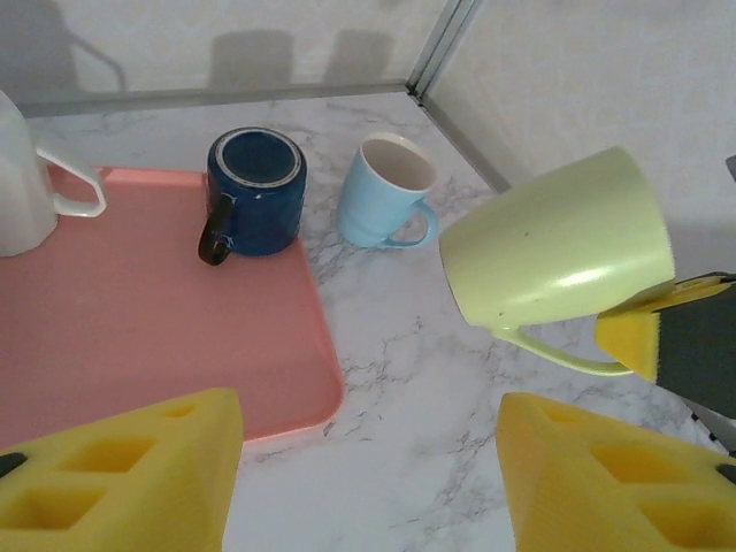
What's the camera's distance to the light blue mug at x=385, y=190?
416 millimetres
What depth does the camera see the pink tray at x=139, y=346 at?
343 millimetres
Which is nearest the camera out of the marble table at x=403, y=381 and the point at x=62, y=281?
the point at x=62, y=281
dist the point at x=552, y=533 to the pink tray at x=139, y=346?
341 millimetres
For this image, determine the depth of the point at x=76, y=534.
50 millimetres
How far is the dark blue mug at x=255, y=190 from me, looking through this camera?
362 millimetres
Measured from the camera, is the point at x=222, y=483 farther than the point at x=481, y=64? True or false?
false
